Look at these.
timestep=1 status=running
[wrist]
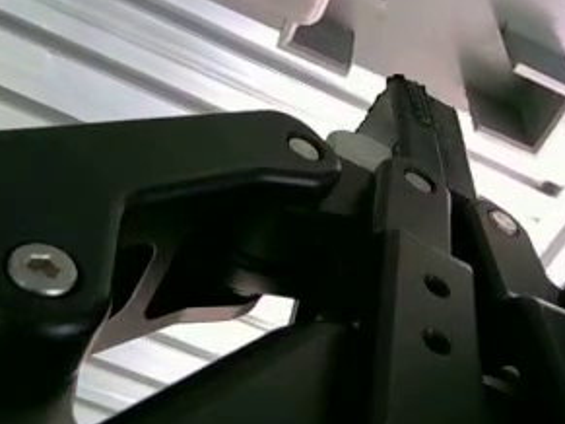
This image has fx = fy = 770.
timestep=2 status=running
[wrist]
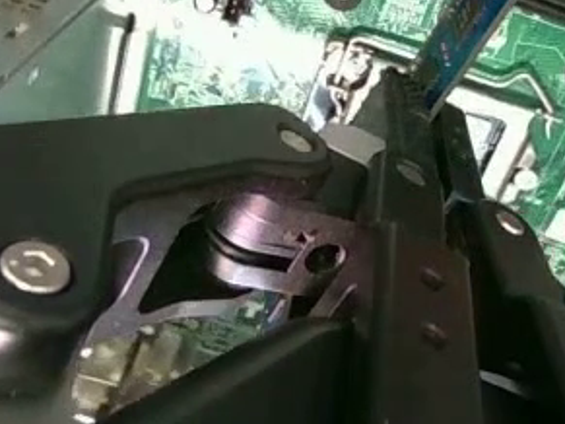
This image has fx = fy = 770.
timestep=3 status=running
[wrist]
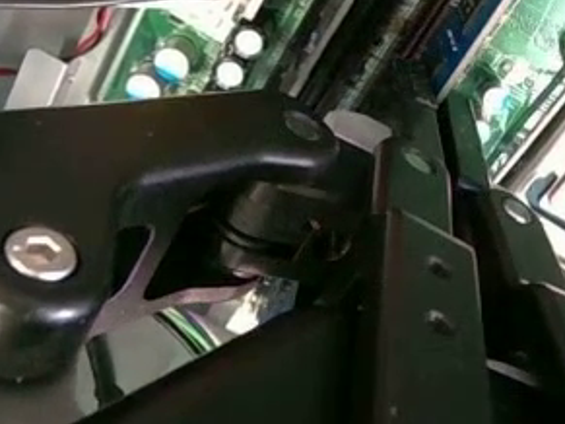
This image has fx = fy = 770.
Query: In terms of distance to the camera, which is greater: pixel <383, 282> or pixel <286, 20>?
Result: pixel <286, 20>
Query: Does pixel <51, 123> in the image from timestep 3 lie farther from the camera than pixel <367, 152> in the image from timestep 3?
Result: nope
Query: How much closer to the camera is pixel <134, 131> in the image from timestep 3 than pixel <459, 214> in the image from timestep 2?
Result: 2.9 cm
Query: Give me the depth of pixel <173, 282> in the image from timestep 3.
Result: 11.0 cm
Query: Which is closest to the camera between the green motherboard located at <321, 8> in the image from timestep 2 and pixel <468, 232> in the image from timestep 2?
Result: pixel <468, 232> in the image from timestep 2
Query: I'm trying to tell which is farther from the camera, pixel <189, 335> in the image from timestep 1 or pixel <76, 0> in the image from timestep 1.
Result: pixel <189, 335> in the image from timestep 1
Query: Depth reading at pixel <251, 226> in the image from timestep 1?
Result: 11.3 cm
